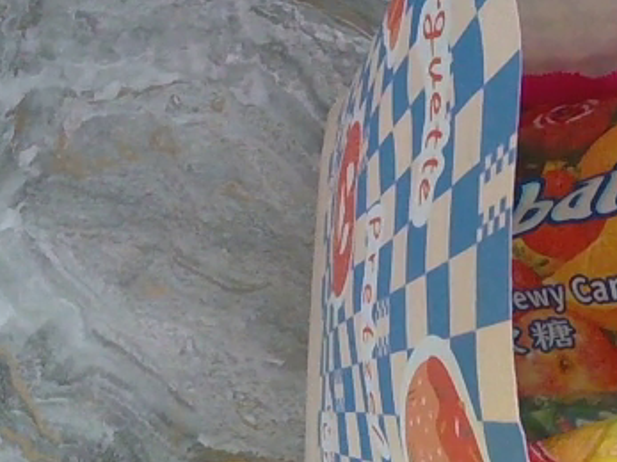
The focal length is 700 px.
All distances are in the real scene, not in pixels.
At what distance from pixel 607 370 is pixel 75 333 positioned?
0.23 metres

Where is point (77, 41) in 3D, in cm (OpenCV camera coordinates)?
(-11.3, -9.4, 36.3)

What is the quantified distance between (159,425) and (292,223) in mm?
116

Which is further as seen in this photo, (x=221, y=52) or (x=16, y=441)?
(x=221, y=52)

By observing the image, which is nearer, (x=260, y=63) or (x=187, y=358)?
(x=187, y=358)

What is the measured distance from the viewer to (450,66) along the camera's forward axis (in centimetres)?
12.9

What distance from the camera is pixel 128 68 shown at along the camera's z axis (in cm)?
36.5

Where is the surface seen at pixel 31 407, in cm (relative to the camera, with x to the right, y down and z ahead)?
(-12.0, 7.7, 32.2)

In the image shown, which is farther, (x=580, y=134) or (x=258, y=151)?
(x=258, y=151)

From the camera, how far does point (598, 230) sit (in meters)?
0.21

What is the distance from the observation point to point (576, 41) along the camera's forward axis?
26.8 centimetres

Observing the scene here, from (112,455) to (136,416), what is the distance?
0.062 ft

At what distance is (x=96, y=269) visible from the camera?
0.34m

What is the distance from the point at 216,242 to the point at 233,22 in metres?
0.12

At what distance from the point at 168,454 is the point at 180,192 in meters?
0.12

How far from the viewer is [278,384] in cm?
34.4

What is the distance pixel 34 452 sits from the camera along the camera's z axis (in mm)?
319

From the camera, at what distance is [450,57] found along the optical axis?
129 millimetres

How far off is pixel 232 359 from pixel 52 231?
0.10 meters

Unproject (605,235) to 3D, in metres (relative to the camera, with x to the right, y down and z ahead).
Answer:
(0.094, 0.001, 0.211)

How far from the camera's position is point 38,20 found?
14.25 inches

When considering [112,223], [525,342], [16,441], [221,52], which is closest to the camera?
[525,342]

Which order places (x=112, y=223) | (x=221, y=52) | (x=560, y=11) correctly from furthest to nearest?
(x=221, y=52)
(x=112, y=223)
(x=560, y=11)
